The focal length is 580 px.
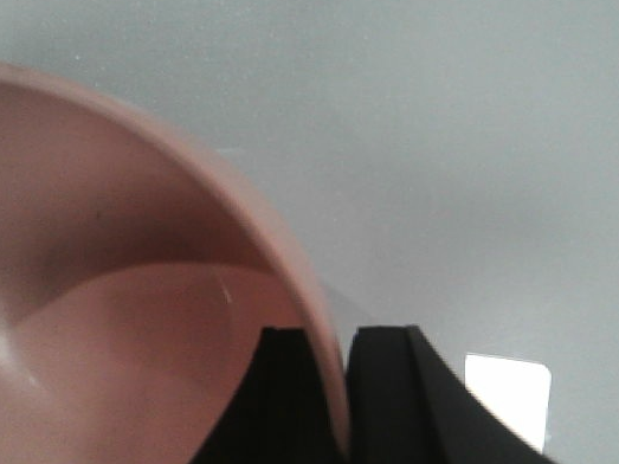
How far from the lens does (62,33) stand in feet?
0.653

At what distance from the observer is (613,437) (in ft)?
0.596

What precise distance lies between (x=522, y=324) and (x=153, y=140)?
0.134 m

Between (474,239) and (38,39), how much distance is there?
0.525 ft

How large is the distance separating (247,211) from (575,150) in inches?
4.16

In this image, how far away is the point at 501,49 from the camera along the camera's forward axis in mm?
183

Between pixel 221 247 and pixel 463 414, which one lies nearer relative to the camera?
pixel 463 414

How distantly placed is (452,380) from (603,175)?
0.386ft

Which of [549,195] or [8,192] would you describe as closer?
[8,192]

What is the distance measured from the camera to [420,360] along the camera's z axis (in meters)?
0.100

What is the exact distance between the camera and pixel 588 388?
18.2cm

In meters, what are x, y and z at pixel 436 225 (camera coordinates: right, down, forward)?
(0.041, -0.002, 0.186)

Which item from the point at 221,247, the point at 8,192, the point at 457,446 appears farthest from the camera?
the point at 221,247

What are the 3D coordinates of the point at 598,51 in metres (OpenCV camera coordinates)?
(0.090, -0.056, 0.179)

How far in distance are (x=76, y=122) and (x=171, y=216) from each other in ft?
0.116

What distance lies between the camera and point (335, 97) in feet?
0.619

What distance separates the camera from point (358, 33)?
0.188 metres

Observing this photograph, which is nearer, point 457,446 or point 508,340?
point 457,446

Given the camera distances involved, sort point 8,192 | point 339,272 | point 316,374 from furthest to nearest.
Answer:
point 339,272
point 8,192
point 316,374

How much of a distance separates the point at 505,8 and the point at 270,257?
0.108 metres

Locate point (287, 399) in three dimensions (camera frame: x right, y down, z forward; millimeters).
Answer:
(-4, 26, 93)

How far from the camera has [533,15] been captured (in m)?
0.181

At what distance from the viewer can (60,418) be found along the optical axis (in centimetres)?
16.3
